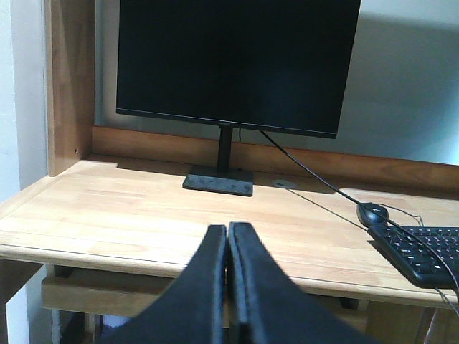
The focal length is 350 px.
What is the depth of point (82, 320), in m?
1.224
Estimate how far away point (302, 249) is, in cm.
64.6
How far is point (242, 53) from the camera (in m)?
0.854
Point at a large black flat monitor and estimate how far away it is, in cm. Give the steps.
Position in the image: (237, 60)
Edges: (116, 98), (343, 98)
Size in pixels = 343 - 116 = 227 px
Real size ≈ 56.0 cm
Distance from the camera = focal length * real size / size in pixels = 350 * 56.0 / 227 = 86.3 cm
